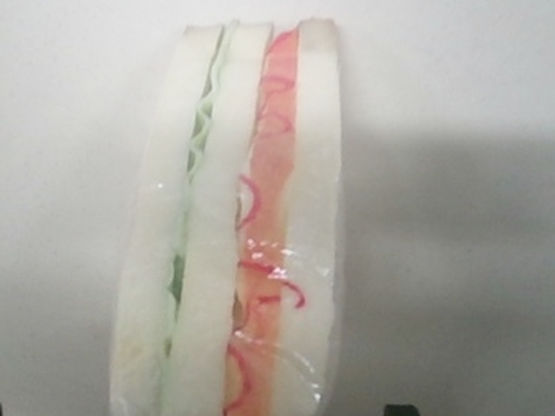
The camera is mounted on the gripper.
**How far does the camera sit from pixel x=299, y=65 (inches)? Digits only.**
7.0

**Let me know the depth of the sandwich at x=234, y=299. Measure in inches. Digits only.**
5.3

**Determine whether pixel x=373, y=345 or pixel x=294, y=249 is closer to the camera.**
pixel x=294, y=249

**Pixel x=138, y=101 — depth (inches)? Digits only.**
8.0

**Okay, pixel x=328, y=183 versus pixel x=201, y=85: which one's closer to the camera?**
pixel x=328, y=183

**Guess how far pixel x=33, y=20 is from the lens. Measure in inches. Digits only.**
7.8

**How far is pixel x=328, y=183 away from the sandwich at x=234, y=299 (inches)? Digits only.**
1.4

